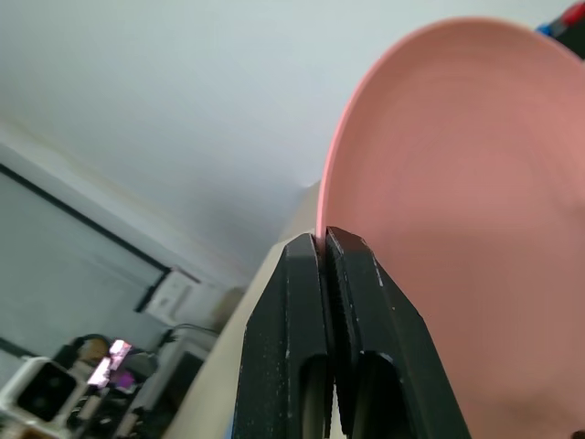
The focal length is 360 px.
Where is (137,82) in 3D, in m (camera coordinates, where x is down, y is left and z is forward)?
(-0.343, 0.371, 0.891)

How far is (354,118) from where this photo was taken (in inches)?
4.30

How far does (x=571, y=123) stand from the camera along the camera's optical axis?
0.156m

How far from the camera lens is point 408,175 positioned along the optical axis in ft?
0.443

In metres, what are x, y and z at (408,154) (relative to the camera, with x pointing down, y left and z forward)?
(-0.025, -0.046, 0.135)

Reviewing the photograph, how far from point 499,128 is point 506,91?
0.052ft

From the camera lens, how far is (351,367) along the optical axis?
0.203 feet

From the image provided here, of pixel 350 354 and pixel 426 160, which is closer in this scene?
pixel 350 354

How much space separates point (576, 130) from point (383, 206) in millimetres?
104

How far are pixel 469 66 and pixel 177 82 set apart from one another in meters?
0.823

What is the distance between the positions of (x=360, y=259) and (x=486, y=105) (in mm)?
115

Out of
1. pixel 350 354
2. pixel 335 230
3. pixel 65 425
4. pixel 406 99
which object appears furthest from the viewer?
pixel 65 425

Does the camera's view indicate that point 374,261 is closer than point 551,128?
Yes

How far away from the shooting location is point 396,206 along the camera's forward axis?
0.130 m

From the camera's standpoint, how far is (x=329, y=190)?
10.4 centimetres

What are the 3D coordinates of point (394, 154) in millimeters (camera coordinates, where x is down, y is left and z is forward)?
(-24, -39, 131)

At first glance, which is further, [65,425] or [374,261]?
[65,425]

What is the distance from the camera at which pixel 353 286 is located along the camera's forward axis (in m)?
0.070

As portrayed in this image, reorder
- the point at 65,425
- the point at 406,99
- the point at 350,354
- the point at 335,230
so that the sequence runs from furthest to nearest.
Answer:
the point at 65,425 > the point at 406,99 > the point at 335,230 > the point at 350,354

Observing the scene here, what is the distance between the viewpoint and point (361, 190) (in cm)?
11.9

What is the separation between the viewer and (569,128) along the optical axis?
157 mm

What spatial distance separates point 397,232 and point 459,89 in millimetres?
67

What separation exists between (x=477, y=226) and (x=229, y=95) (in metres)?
0.770
